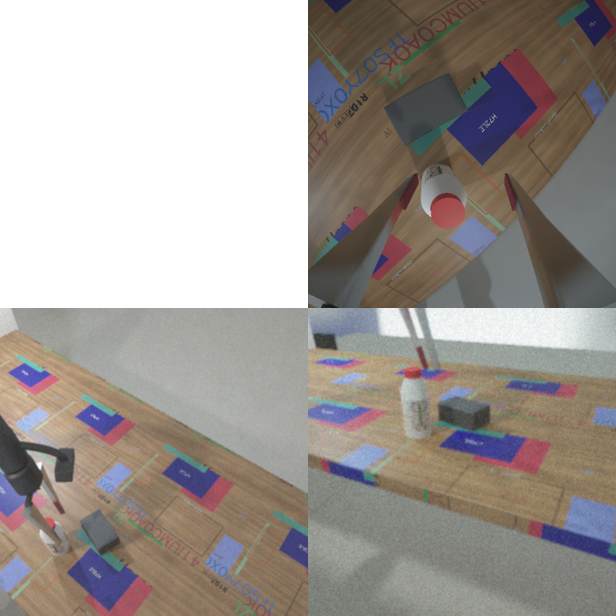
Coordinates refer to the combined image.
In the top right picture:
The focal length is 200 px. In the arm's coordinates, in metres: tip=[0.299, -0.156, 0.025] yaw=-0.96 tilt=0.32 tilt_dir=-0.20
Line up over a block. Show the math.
Block: pixel (425, 109)
Spot straight below the gripper: (446, 158)
Gap right in the image ≈ -0.028 m
Gap up in the image ≈ 0.066 m
Image right, in the arm's axes = (cos(yaw), sin(yaw)) = (cos(-0.96), sin(-0.96)) = (0.574, -0.819)
Image up, in the arm's axes = (-sin(yaw), cos(yaw)) = (0.819, 0.574)
Move = gap right × image right + gap up × image up = -0.028 × (0.574, -0.819) + 0.066 × (0.819, 0.574) = (0.038, 0.061) m
New position = tip + move = (0.299, -0.156) + (0.038, 0.061) = (0.337, -0.095) m
Distance to move = √(0.038² + 0.061²) = 0.072 m
Lined up to begin with (within 0.02 m)? 0.072 ≥ 0.02, so no
